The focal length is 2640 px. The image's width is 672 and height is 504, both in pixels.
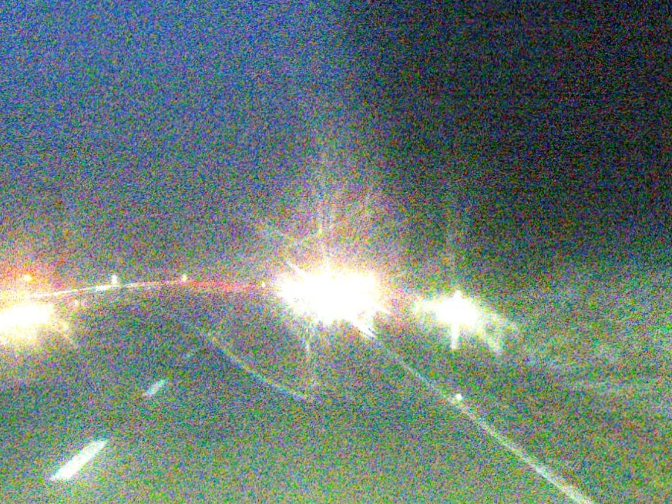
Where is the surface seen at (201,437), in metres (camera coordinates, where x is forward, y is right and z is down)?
(22.07, -1.13, 1.54)

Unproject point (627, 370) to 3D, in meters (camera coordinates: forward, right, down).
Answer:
(32.57, 3.59, 1.45)

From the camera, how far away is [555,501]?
16.7 m

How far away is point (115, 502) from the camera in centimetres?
1709

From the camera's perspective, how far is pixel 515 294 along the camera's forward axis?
42.7 meters

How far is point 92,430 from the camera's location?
23.5 m

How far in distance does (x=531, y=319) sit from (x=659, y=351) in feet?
27.0

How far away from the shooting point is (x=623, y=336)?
3706cm

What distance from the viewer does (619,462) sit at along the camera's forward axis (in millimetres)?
19082

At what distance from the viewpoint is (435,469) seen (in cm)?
1912

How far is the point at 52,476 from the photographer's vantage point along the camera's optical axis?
18.2 metres

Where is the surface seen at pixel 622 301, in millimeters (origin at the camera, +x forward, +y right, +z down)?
(38091, 4120, 713)

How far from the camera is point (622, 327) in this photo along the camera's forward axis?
123 feet

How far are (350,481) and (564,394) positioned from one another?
9.46 metres
